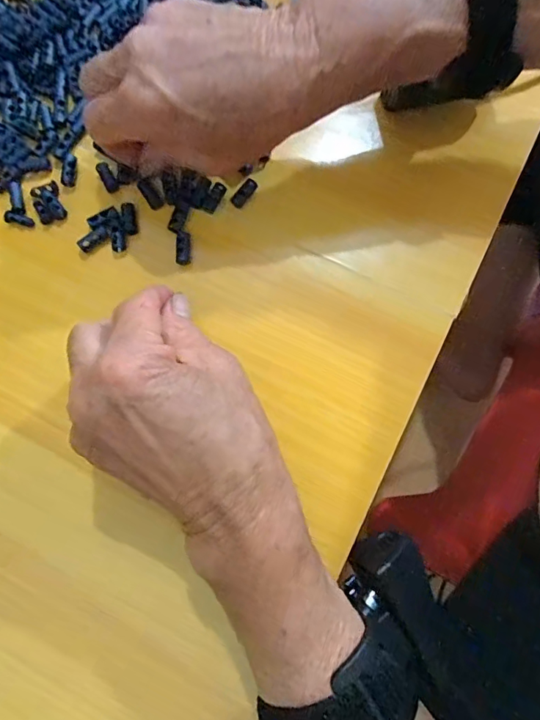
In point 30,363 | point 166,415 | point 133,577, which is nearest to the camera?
point 166,415

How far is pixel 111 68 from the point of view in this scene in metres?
0.216

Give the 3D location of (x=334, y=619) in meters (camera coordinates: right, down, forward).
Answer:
(0.026, 0.104, 0.190)

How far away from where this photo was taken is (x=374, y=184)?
27.9 centimetres

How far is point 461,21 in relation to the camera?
0.632ft

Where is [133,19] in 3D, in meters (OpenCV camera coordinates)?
(-0.090, -0.226, 0.301)

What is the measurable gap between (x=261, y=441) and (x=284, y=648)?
79 mm

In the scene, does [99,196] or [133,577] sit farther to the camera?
[99,196]

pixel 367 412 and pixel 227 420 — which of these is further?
pixel 367 412

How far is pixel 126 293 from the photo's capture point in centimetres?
27.1

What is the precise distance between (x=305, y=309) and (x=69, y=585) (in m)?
0.190

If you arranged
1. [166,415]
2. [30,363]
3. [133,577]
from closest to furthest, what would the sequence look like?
[166,415] → [133,577] → [30,363]

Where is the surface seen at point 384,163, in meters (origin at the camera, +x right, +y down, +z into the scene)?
(0.071, -0.121, 0.281)

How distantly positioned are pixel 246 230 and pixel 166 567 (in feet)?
0.627

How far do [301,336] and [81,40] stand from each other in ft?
0.802

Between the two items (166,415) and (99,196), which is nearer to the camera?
(166,415)

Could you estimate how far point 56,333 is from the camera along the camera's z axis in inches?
10.54

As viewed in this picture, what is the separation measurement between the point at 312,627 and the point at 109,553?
4.52 inches

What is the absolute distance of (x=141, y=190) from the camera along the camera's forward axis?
278 mm

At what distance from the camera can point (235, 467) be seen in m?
0.184

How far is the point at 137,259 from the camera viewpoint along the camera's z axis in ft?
0.898

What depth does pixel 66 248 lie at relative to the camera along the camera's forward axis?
278 millimetres

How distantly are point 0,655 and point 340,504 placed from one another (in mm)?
183
